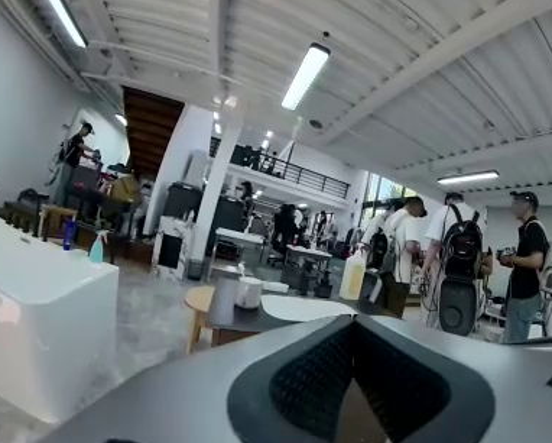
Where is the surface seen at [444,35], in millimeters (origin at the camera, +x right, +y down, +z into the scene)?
(1256, -1571, 1072)

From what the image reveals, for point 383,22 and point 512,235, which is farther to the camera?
point 512,235

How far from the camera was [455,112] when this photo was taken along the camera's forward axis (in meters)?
1.822

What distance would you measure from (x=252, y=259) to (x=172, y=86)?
3.278m

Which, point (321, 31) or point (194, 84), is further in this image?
point (194, 84)

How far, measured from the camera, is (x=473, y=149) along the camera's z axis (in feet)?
7.604

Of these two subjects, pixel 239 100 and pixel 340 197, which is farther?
pixel 340 197

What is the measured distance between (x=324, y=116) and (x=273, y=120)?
3.143ft

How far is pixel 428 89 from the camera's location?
5.643ft

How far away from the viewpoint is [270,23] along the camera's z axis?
1.764m

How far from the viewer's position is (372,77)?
197.0 centimetres

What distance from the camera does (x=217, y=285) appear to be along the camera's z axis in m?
0.956

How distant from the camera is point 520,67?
835 millimetres

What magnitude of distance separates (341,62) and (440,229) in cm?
200.1

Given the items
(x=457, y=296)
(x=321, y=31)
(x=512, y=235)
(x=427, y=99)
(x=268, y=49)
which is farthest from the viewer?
(x=512, y=235)

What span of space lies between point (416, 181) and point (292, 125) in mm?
2751

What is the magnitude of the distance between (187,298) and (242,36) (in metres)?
2.584

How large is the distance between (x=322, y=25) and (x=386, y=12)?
61.2 centimetres

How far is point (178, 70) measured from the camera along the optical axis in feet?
10.186

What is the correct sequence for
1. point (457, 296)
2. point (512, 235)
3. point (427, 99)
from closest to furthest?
point (457, 296), point (427, 99), point (512, 235)

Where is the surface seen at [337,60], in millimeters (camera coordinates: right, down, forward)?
(547, -1729, 1933)

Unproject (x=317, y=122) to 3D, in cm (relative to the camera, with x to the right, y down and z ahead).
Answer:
(50.1, -134.3, 276.5)

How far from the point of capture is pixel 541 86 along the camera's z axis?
0.818 meters
